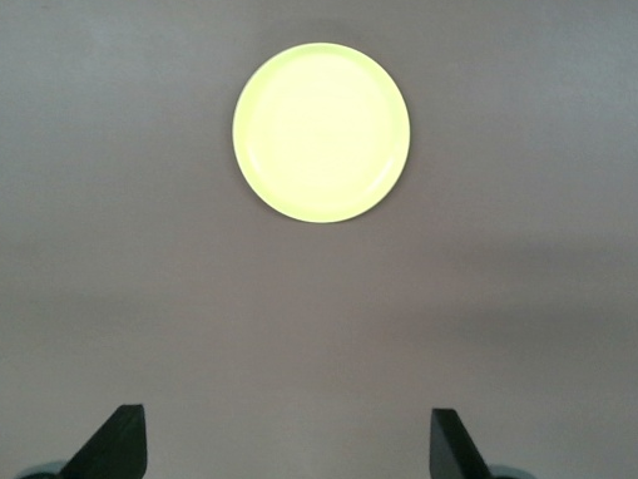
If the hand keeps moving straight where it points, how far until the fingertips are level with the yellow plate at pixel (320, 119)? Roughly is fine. The yellow plate at pixel (320, 119) is 0.37 meters ahead.
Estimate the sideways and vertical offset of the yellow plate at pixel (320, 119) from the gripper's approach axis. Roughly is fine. To line the gripper up with the yellow plate at pixel (320, 119) in its own frame, it should move 0.01 meters right and 0.15 meters up.
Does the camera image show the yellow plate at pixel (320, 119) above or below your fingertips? In the camera image, the yellow plate at pixel (320, 119) is above the fingertips.
